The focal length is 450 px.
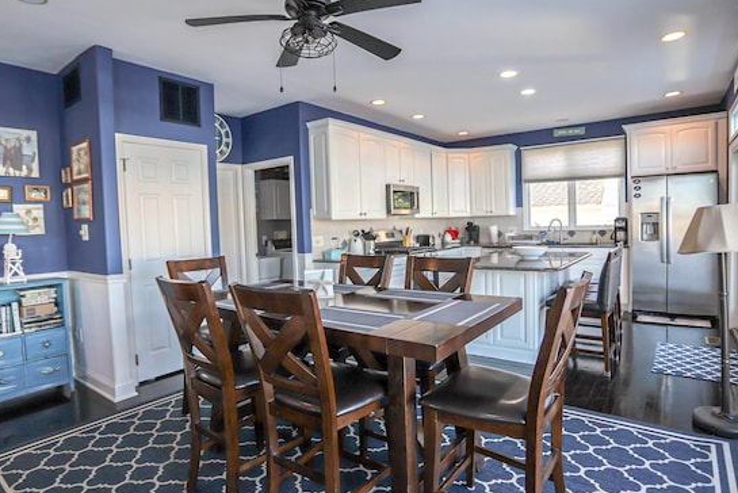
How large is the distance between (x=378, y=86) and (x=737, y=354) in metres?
4.09

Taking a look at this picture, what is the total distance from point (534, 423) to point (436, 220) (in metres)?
5.97

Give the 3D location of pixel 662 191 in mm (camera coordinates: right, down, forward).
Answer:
(3555, -664, 5378)

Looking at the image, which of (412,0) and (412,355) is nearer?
(412,355)

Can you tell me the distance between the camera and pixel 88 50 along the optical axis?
11.0ft

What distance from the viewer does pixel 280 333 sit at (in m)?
1.66

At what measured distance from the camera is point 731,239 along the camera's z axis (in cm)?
231

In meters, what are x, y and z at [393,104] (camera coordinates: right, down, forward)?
(0.28, -1.61, 5.08)

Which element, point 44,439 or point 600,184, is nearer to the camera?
point 44,439

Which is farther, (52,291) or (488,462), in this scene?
(52,291)

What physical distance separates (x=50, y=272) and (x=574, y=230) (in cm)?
640

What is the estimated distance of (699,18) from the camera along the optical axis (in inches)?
121

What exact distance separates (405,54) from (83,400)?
3656 millimetres

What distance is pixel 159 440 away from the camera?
106 inches

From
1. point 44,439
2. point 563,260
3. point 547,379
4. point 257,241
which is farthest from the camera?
point 257,241

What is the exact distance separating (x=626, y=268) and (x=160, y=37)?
19.1ft

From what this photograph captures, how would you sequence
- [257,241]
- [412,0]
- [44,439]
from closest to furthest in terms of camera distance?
[412,0] → [44,439] → [257,241]

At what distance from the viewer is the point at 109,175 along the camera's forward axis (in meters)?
3.40

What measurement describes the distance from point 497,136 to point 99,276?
5920 millimetres

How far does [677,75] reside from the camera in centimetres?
430

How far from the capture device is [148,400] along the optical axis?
3.35 m

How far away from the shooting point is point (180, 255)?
399cm

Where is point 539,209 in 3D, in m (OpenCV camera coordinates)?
(2.63, -0.57, 6.88)
